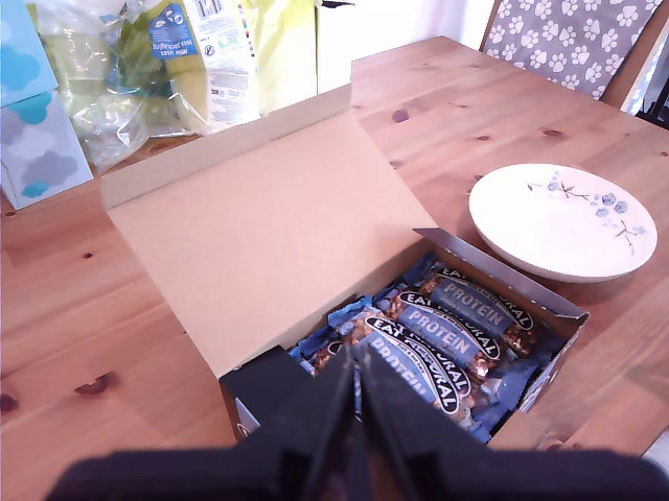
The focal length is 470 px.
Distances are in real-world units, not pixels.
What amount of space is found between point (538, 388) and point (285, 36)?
22.43 inches

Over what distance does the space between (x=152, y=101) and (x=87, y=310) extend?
33.3 cm

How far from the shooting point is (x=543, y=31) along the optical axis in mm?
875

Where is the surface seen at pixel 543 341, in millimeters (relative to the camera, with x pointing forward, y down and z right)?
(371, 67, 157)

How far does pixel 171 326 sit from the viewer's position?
1.471ft

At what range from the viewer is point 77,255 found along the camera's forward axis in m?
0.519

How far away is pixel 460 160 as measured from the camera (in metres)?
0.667

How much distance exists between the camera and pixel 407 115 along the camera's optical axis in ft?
2.498

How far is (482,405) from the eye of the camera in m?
0.337

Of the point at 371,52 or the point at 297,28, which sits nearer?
the point at 297,28

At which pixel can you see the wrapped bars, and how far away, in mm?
[450, 334], 374 mm

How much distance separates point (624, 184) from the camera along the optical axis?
0.625 meters

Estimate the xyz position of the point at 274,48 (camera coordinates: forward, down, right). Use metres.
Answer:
(0.682, -0.299, -0.097)

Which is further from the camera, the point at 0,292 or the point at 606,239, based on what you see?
the point at 606,239

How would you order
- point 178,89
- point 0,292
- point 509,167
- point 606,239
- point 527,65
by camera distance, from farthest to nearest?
point 527,65
point 178,89
point 509,167
point 606,239
point 0,292

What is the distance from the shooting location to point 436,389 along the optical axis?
31.9cm

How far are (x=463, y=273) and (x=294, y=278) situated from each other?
15.8 cm

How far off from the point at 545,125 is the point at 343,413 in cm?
74.5
